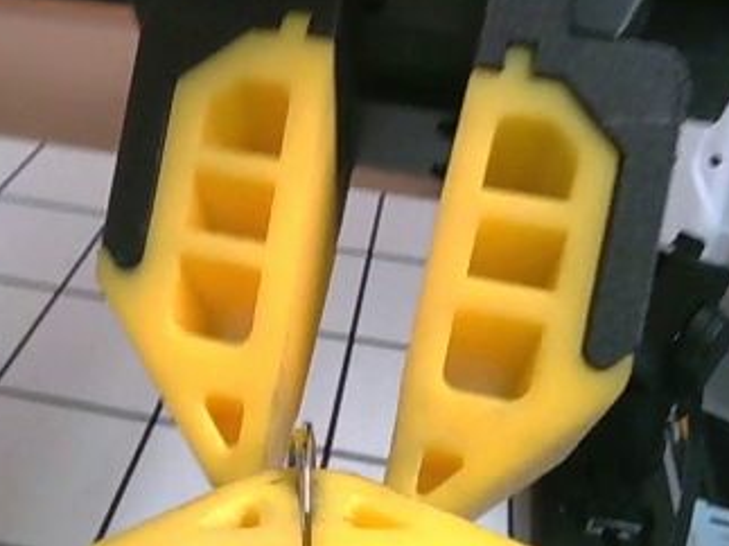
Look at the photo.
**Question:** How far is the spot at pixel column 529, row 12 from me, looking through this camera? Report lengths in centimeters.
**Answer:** roughly 11.4 cm

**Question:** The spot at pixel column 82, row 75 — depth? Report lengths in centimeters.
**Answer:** roughly 78.5 cm

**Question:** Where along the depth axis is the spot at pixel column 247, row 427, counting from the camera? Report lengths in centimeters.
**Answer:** roughly 11.0 cm

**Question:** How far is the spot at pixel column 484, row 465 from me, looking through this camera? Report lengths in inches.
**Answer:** roughly 4.3 in

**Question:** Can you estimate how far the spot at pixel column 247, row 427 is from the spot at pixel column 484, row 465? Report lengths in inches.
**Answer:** roughly 1.1 in

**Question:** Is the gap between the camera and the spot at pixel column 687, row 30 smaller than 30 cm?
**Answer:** yes

